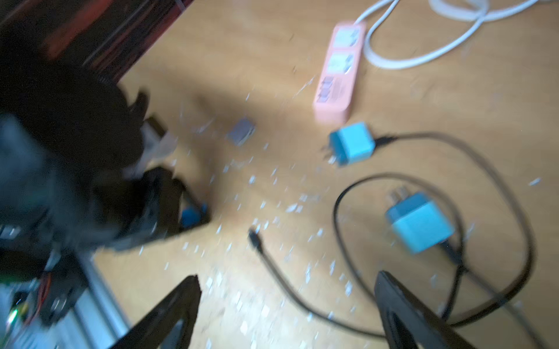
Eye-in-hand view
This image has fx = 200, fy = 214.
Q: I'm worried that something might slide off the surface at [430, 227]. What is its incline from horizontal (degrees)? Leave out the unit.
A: 8
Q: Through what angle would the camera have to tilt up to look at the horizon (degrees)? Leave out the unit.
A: 63
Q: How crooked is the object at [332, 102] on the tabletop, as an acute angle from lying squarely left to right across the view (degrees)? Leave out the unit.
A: 73
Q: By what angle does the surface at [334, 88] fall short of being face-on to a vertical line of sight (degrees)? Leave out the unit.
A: 2
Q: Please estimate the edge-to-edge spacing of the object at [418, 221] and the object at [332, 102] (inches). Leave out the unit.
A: 4.2
